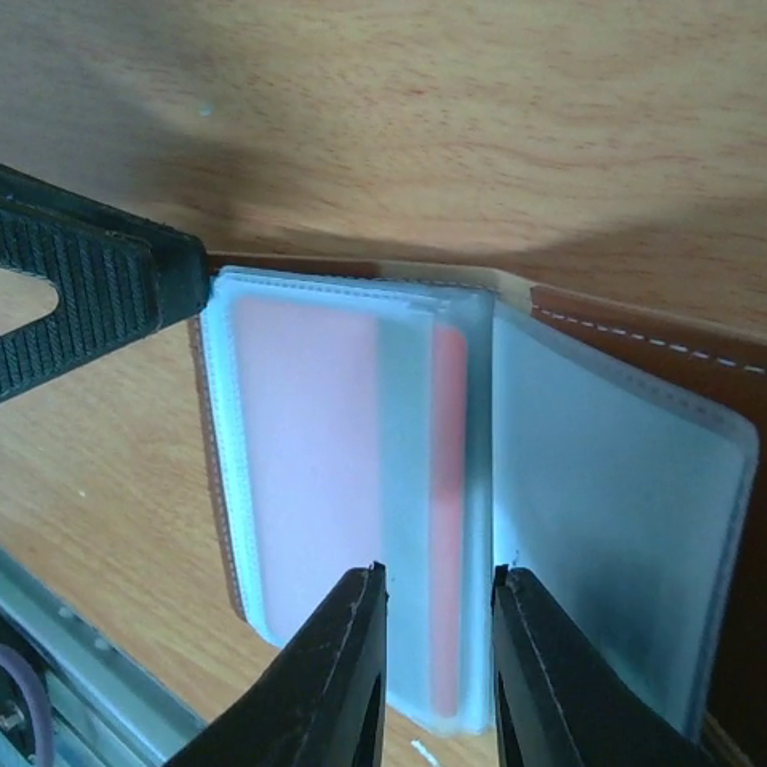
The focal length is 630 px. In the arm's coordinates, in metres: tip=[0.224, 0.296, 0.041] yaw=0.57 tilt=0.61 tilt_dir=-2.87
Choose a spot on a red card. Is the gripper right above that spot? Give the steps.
Red card: pixel (448, 496)
Where the gripper would land: (504, 542)
Gap right in the picture ~ -0.011 m
Gap up in the picture ~ 0.007 m
Picture right, in the arm's axes = (cos(yaw), sin(yaw)) = (cos(0.57), sin(0.57)) = (0.842, 0.540)
Picture up, in the arm's axes = (-sin(yaw), cos(yaw)) = (-0.540, 0.842)
Move = gap right * picture right + gap up * picture up = -0.011 * (0.842, 0.540) + 0.007 * (-0.540, 0.842) = (-0.013, 0.000) m
Goal = tip + move = (0.224, 0.296) + (-0.013, 0.000) = (0.211, 0.296) m
Length of the move = sqrt((-0.013)**2 + 0.000**2) = 0.013 m
Lined up (within 0.02 m)? 0.013 < 0.02, so yes
